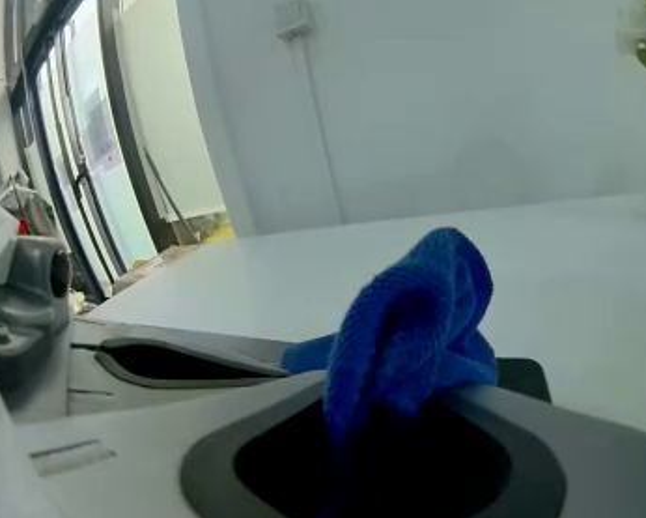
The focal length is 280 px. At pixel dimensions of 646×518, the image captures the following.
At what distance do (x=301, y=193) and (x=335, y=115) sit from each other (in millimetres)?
230

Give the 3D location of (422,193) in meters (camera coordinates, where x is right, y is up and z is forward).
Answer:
(0.234, 0.154, 0.623)

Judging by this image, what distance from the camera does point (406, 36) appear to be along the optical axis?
48.1 centimetres

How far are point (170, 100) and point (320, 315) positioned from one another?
1.46m

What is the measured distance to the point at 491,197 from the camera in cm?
55.5

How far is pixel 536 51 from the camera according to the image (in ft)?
1.23

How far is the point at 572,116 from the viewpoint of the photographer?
1.302 feet

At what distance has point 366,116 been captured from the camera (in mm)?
600

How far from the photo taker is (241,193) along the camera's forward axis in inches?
32.66

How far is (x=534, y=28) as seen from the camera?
35.5cm

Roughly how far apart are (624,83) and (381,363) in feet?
2.43

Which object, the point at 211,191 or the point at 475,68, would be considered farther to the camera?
the point at 211,191

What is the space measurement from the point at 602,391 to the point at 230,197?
905mm

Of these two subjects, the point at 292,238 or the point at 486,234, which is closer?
the point at 486,234

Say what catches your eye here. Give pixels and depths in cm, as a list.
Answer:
- cloth (413, 311): 7.5 cm

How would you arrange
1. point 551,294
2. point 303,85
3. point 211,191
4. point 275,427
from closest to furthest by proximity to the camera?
point 275,427
point 551,294
point 303,85
point 211,191

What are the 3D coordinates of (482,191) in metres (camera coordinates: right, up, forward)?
(0.359, 0.151, 0.560)

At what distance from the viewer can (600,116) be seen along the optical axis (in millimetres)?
365
